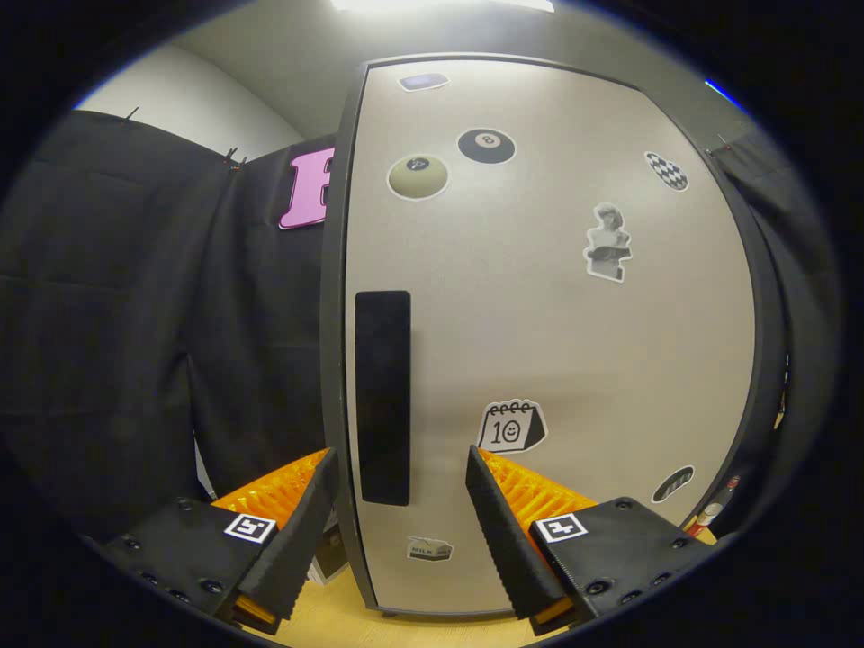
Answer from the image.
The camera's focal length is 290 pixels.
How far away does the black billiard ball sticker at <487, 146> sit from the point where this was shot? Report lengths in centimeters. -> 16.9 cm
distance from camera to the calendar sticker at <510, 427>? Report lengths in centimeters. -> 17.3 cm
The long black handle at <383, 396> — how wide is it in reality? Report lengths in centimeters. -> 3.0 cm
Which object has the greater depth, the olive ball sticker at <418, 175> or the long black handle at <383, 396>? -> the olive ball sticker
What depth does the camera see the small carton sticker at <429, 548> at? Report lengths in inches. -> 7.5 in
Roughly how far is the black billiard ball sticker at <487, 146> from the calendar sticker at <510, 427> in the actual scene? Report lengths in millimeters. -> 228 mm
